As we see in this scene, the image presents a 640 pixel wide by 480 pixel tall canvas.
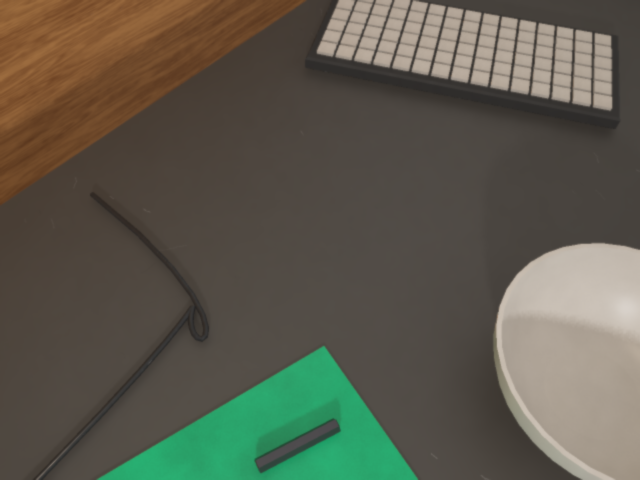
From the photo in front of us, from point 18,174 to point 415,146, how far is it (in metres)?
0.48

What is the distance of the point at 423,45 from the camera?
602 mm

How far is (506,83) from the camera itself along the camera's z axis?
1.876 ft

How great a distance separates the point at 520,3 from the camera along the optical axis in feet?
2.21

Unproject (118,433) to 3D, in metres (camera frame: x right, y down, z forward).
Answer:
(-0.131, 0.126, 0.392)

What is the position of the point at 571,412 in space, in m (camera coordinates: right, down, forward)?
(0.168, 0.115, 0.403)

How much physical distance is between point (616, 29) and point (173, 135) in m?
0.48

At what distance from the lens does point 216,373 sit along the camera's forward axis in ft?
1.37

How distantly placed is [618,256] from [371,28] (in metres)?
0.34

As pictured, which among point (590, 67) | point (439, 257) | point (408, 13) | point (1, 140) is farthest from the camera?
point (1, 140)

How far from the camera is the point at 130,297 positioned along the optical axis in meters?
0.45

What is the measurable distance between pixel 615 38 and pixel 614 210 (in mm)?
221

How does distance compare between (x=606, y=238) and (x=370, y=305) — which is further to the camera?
(x=606, y=238)

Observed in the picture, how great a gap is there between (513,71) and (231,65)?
277 millimetres

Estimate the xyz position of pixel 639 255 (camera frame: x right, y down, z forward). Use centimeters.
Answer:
(21.4, 1.0, 40.4)

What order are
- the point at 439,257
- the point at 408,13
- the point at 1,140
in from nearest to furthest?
1. the point at 439,257
2. the point at 408,13
3. the point at 1,140

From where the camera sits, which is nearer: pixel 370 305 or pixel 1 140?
pixel 370 305

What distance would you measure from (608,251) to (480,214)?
116 mm

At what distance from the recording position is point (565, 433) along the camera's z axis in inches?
15.48

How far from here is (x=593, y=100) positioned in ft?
1.85

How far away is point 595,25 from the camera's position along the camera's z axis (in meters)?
0.66

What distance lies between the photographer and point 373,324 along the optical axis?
442 millimetres
